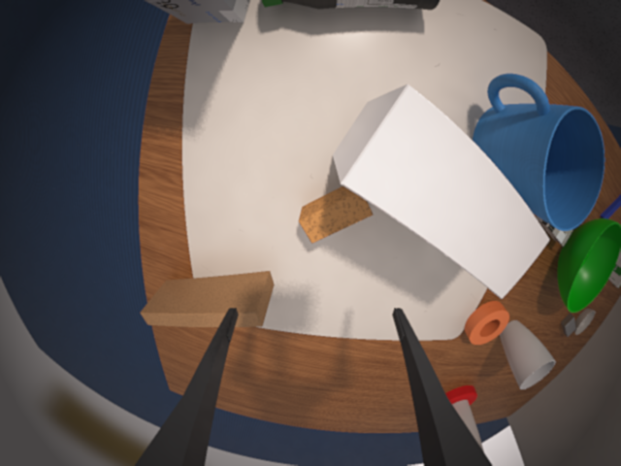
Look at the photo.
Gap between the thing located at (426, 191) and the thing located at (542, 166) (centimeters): 1.0 centimetres
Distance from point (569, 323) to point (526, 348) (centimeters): 20.2 centimetres
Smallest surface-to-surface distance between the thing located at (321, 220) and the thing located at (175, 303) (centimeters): 6.4 centimetres
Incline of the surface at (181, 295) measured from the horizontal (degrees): 90°
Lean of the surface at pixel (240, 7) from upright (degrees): 0°
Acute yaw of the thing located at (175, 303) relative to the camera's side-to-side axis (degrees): 10°
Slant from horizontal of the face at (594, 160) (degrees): 90°
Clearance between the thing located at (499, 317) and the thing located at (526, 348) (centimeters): 2.6 centimetres
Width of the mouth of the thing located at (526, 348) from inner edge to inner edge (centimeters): 5.8 centimetres
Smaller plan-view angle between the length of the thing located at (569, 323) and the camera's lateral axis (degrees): 39°
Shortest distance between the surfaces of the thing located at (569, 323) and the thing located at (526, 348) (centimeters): 14.4 centimetres
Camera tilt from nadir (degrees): 25°
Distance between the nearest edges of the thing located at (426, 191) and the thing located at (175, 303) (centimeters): 12.4 centimetres
